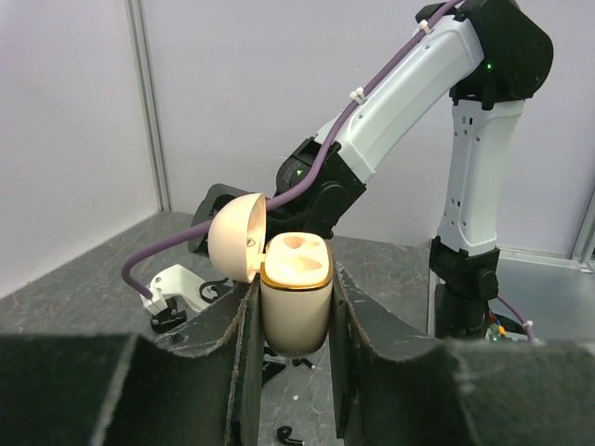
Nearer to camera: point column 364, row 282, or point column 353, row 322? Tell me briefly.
Point column 353, row 322, I think.
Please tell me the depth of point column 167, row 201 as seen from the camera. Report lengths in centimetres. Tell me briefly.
Looks like 103.8 cm.
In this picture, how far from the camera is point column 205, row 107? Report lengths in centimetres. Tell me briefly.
Estimated at 89.7 cm.
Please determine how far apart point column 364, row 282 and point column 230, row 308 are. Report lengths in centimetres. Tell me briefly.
roughly 60.4 cm
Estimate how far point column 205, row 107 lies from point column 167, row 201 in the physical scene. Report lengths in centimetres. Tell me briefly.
roughly 30.2 cm
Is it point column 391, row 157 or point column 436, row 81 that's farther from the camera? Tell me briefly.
The farther one is point column 391, row 157.
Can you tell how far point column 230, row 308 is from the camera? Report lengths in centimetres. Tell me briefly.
Somewhere near 9.7 cm.
